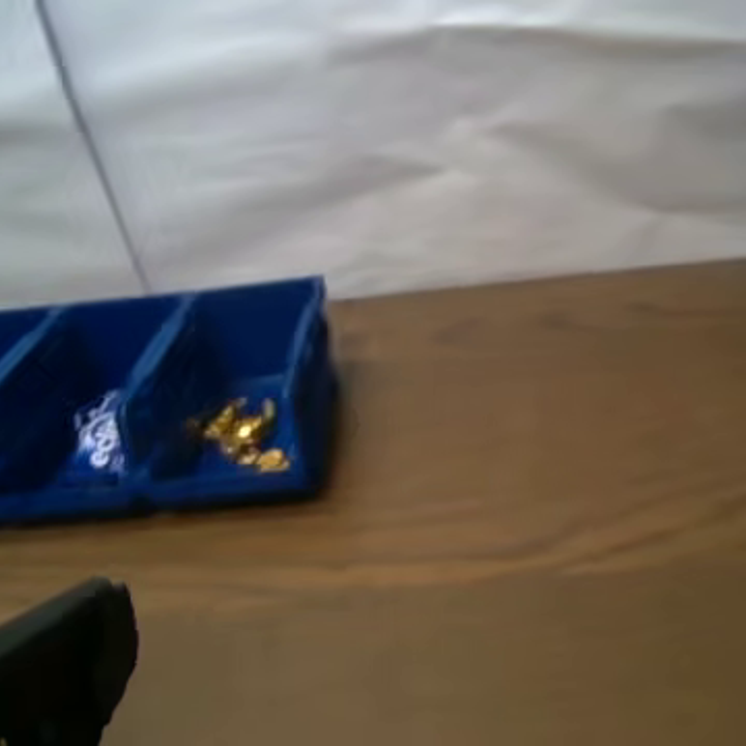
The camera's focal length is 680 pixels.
What lateral offset do the fingertips have to make up to be aligned with the tray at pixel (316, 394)? Measure in mm. Leave out the unit. Positive means right.
-98
What lateral offset do the fingertips have to make up to be aligned with the gold candies? Measure in mm. Leave out the unit. Count right as positive.
-156
How far away along the pointing direction is the gold candies from the gripper fingertips? Measure in mm. Leave out the unit.
319
If the end effector travels 190 mm straight along where it's pointed, does it stop short of the tray? Write 1 for yes and 0 for no.
1
